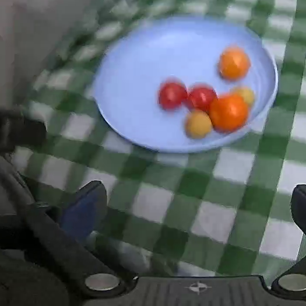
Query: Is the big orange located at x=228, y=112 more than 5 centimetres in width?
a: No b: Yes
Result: a: No
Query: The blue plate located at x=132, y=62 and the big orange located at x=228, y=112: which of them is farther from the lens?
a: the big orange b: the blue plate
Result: b: the blue plate
